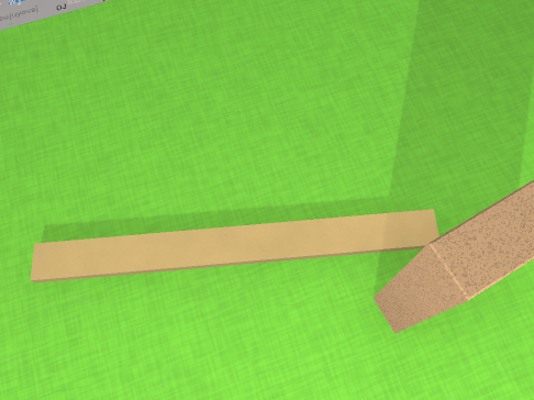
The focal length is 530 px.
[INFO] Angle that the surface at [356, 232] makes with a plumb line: 90 degrees
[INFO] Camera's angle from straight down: 18 degrees
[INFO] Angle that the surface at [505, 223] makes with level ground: 0 degrees
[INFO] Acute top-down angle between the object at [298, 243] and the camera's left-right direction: 4 degrees
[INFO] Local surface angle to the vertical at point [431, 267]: 0 degrees
